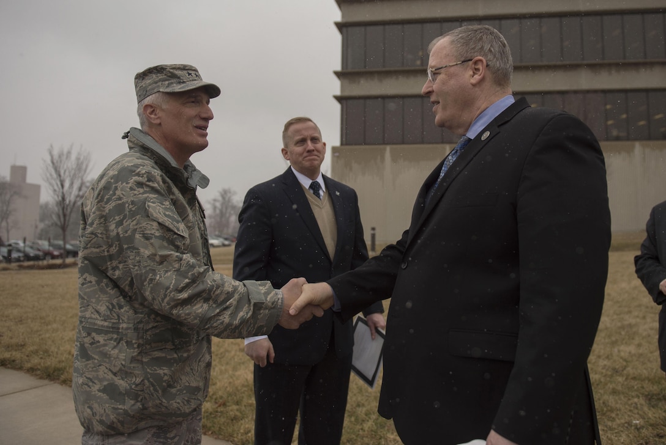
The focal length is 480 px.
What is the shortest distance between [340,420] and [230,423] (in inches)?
55.1

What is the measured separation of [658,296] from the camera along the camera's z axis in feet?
12.3

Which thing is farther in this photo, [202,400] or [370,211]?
[370,211]

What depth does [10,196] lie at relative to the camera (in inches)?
1125

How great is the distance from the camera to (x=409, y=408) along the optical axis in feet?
6.07

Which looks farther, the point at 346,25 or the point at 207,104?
the point at 346,25

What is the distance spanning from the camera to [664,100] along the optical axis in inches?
1025

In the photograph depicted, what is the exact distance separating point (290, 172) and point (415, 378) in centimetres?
193

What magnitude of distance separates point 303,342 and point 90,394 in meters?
1.37

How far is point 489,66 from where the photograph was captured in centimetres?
200

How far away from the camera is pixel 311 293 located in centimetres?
247

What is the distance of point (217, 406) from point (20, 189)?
163 ft

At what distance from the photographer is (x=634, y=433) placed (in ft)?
12.8

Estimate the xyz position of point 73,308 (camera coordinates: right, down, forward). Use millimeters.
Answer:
(-5019, 1677, 9367)

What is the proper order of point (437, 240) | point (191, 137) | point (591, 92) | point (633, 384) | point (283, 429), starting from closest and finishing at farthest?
point (437, 240) → point (191, 137) → point (283, 429) → point (633, 384) → point (591, 92)

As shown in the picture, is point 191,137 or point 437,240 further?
point 191,137

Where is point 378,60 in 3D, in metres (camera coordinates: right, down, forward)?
(2.56, -9.08, 27.12)

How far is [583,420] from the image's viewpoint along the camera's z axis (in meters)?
1.70

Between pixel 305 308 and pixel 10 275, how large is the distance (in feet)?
35.8

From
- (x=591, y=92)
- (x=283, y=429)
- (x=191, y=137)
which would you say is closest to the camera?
(x=191, y=137)

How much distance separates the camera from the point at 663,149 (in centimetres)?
2569

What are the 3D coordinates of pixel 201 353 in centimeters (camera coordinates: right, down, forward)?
(-59, 58, 216)

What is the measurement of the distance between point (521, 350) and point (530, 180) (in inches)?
21.6
